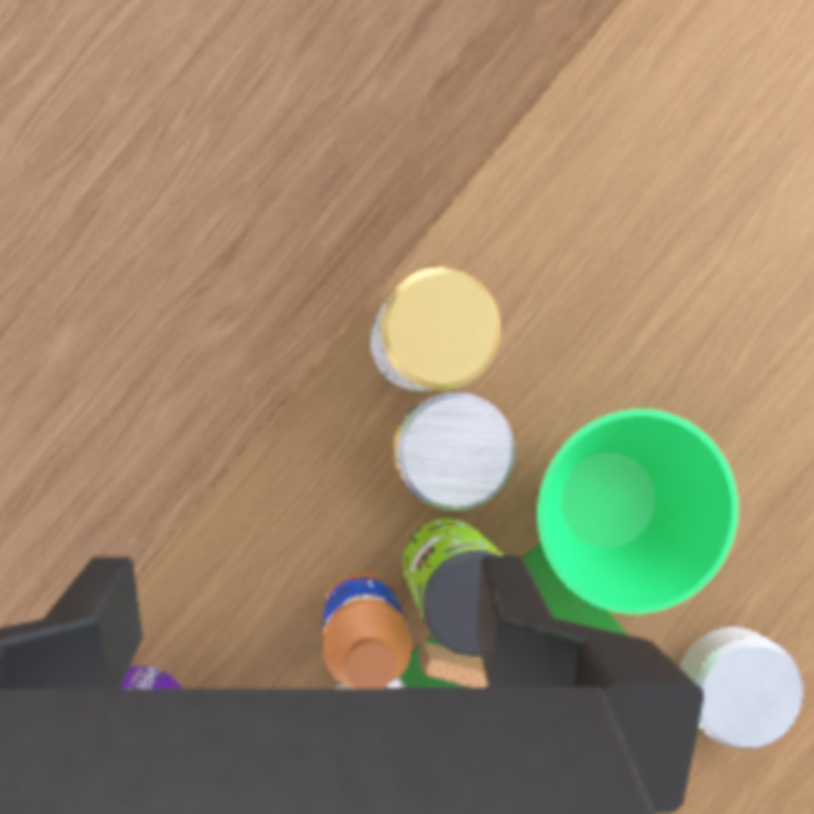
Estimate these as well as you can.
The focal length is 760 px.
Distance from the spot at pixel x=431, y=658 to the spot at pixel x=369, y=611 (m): 0.086 m
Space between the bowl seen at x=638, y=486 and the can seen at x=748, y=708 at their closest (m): 0.067 m
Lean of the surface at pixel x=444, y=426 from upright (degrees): 90°
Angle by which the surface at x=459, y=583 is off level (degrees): 0°
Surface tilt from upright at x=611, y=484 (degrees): 90°
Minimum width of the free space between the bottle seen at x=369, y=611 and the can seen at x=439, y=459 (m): 0.068 m
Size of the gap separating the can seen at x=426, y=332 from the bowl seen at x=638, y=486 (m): 0.081 m
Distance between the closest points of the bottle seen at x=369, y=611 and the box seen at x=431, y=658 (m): 0.024 m
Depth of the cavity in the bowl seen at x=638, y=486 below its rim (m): 0.056 m
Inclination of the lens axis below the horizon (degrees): 84°
